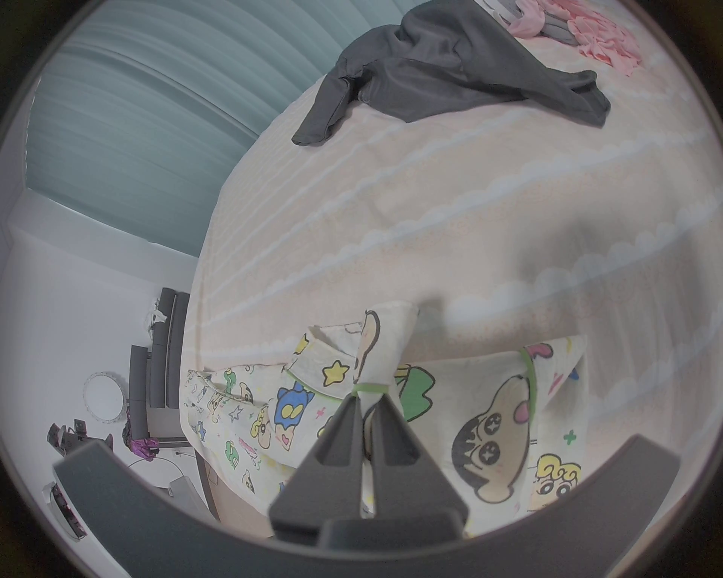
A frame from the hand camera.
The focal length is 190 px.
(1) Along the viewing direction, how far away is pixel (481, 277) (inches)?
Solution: Around 4 in.
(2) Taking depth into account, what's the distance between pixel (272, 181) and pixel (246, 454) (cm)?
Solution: They're about 52 cm apart.
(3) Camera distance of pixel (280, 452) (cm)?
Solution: It's about 13 cm away.
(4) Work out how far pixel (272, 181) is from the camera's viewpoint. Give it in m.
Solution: That's 0.39 m.
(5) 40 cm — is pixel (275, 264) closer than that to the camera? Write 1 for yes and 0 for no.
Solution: 1
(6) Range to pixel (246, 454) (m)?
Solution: Estimated at 0.19 m.
